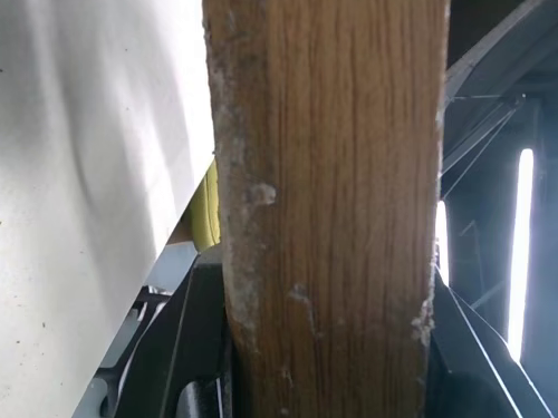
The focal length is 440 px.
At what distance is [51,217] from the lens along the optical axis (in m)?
0.193

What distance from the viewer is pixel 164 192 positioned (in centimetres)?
33.5

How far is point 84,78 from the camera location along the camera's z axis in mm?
221

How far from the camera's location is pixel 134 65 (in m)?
0.280

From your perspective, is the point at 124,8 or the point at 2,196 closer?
the point at 2,196

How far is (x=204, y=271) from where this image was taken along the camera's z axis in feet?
0.238

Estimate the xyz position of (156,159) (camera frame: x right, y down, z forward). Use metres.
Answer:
(-0.088, -0.035, 0.317)

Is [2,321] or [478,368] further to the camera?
[2,321]

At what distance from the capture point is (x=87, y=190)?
0.224 m

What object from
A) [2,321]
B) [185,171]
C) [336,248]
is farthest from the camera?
[185,171]

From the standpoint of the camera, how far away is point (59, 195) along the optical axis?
0.200 m

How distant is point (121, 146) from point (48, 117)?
0.232 feet

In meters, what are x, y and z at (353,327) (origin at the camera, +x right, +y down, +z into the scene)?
(0.010, 0.016, 0.057)

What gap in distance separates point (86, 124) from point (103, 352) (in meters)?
0.124

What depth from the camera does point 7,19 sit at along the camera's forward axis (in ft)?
0.548

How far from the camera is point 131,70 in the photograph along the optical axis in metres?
0.275

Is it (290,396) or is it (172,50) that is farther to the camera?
(172,50)

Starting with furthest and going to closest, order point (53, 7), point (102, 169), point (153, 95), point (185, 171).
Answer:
point (185, 171) → point (153, 95) → point (102, 169) → point (53, 7)

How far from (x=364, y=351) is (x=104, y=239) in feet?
0.697

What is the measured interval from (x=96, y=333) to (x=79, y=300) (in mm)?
26

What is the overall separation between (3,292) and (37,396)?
0.052m

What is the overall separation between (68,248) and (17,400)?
0.229 ft

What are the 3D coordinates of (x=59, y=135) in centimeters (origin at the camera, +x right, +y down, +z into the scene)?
(-10.1, -3.4, 20.0)
